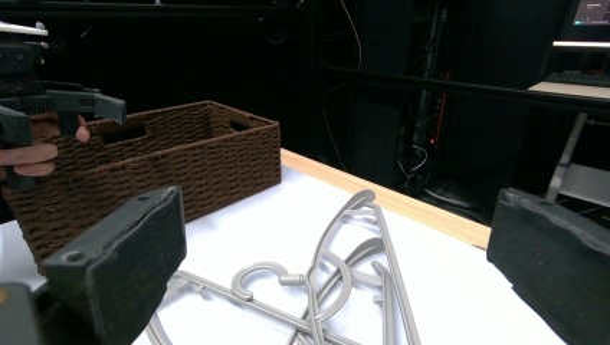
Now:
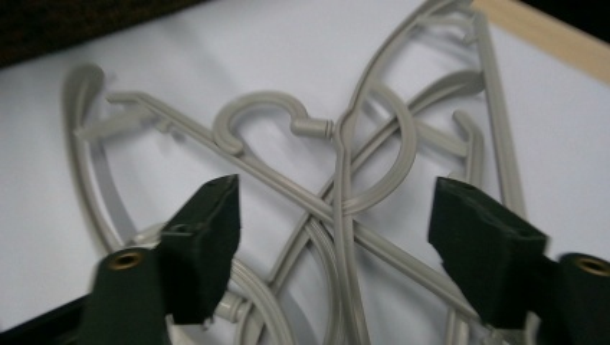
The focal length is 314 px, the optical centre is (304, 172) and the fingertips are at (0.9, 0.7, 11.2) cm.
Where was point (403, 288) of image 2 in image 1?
out of view
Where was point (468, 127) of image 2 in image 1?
[380, 269]
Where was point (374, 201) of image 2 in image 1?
[332, 313]
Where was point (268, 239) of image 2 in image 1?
out of view
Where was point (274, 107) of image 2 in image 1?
[267, 271]
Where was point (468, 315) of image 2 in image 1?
out of view
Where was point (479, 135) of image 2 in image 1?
[387, 273]
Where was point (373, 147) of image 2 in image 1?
[328, 287]
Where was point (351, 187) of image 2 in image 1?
[318, 309]
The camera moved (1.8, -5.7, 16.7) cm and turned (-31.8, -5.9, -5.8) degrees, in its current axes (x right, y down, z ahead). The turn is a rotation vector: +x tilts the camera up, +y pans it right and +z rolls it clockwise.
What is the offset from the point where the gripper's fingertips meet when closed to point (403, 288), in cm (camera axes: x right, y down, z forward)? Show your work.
Match in image 1: out of view, so can't triangulate
Estimated depth ≈ 17.3 cm
Right of the camera = (x - centre x) · depth / focal length = (403 - 304) · 17.3 / 314 = 5.5 cm
Down from the camera = (y - centre y) · depth / focal length = (288 - 172) · 17.3 / 314 = 6.4 cm
From the fingertips = (right, down, depth) - fingertips = (5.5, 6.4, 17.3) - (0.9, 0.7, 11.2) = (4.6, 5.7, 6.1) cm
Would the fingertips close on that exact spot? no
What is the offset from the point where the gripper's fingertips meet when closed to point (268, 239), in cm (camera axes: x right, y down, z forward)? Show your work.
Match in image 1: out of view, so can't triangulate
Estimated depth ≈ 19.0 cm
Right of the camera = (x - centre x) · depth / focal length = (268 - 304) · 19.0 / 314 = -2.2 cm
Down from the camera = (y - centre y) · depth / focal length = (239 - 172) · 19.0 / 314 = 4.1 cm
From the fingertips = (right, down, depth) - fingertips = (-2.2, 4.1, 19.0) - (0.9, 0.7, 11.2) = (-3.1, 3.4, 7.8) cm
Would the fingertips close on that exact spot? no
